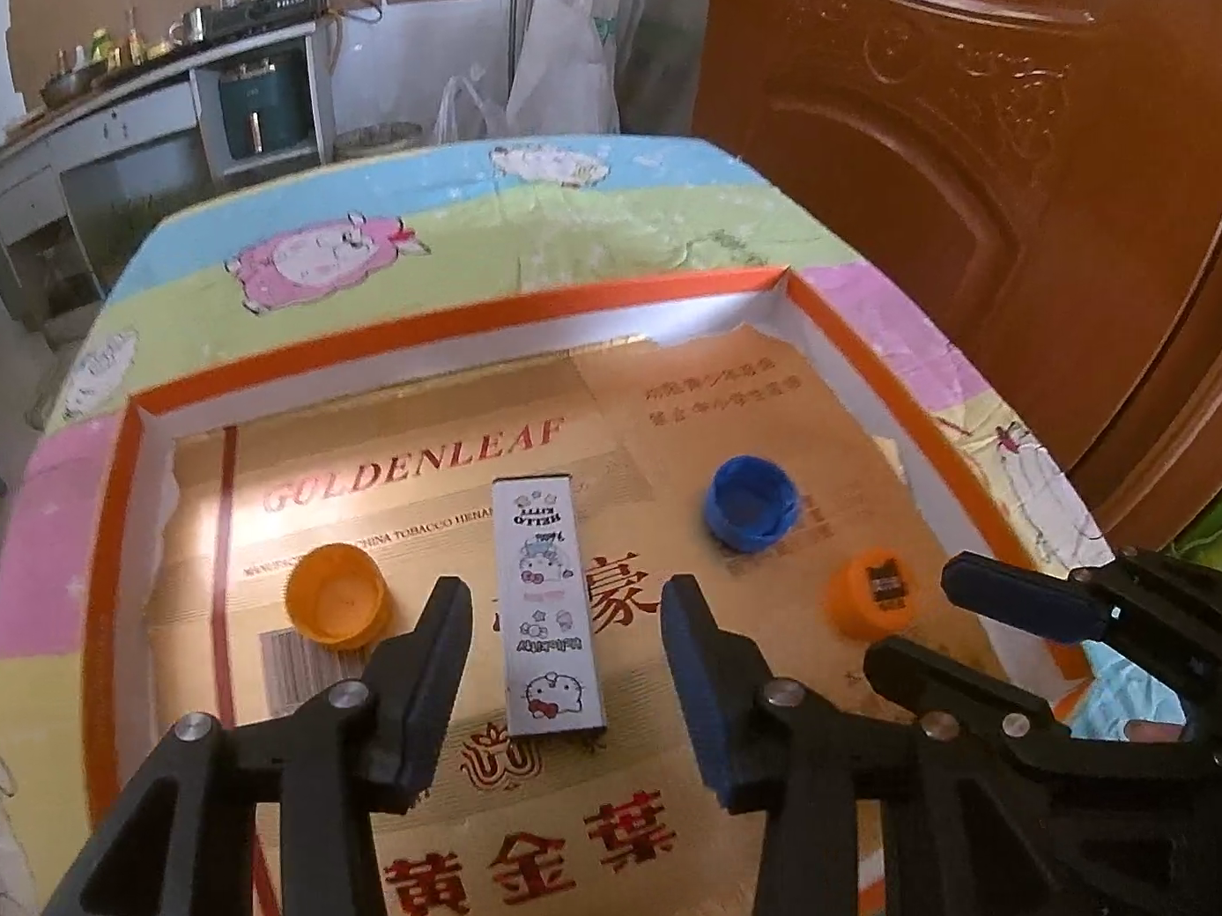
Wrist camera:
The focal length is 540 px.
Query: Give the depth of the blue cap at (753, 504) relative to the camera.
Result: Around 17.2 cm.
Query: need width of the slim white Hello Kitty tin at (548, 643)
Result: About 2.4 cm across.
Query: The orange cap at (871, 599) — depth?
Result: Roughly 14.5 cm from the viewpoint.
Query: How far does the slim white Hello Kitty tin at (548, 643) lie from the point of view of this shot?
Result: Depth: 13.4 cm.
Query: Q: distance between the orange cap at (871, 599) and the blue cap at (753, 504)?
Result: Straight line: 5.1 cm.
